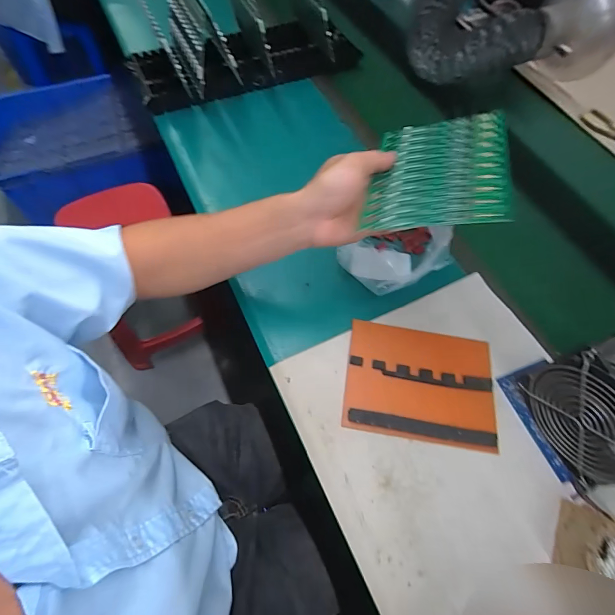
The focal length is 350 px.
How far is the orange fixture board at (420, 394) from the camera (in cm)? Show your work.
Opposite edges: (346, 375), (494, 402)
Real span ~ 17.8 cm
Apparent span = sqrt((494 - 346)**2 + (402 - 375)**2) = 150 px
Depth = focal length * real span / apparent span = 350 * 17.8 / 150 = 41.5 cm
